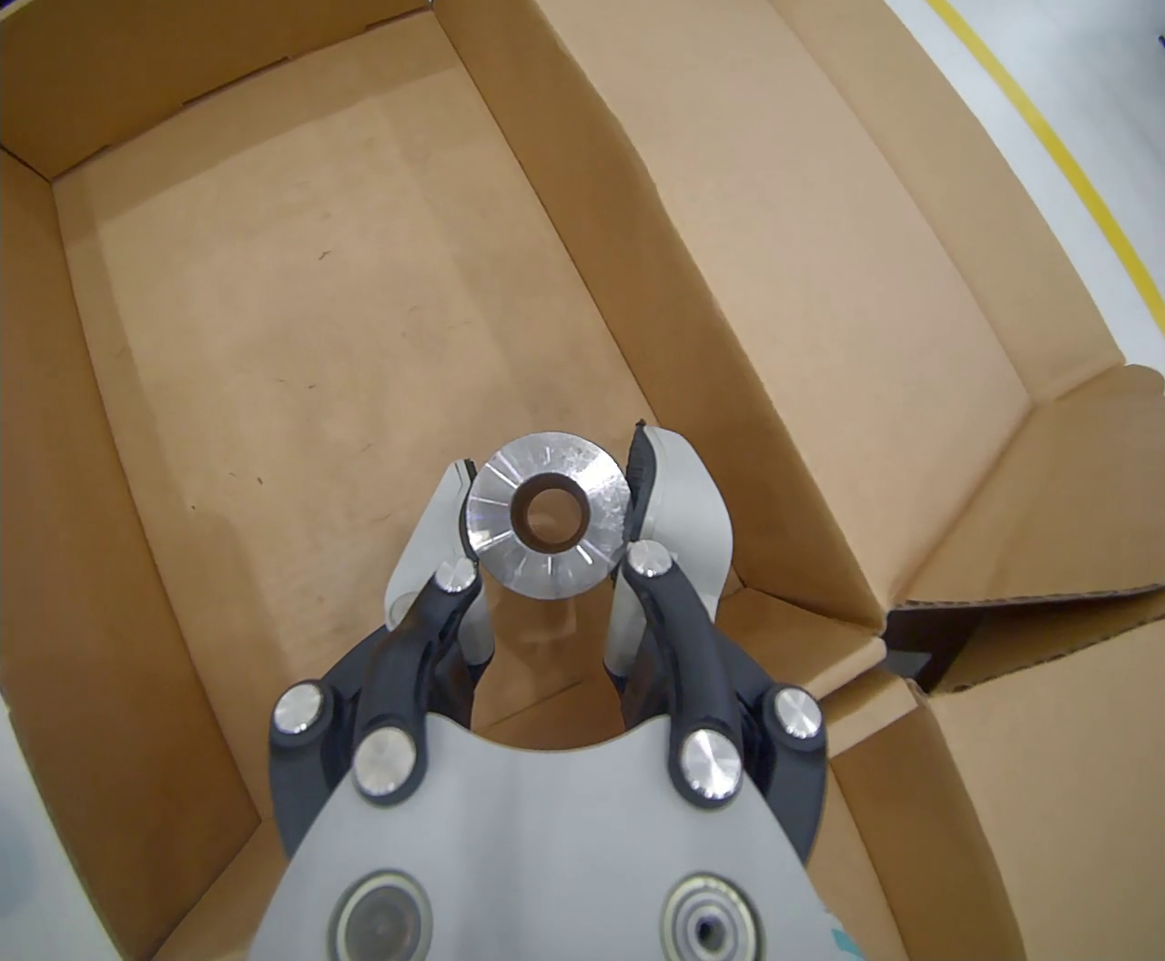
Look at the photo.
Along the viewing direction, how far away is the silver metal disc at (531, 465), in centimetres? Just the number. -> 11.0
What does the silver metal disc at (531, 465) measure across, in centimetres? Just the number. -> 3.9
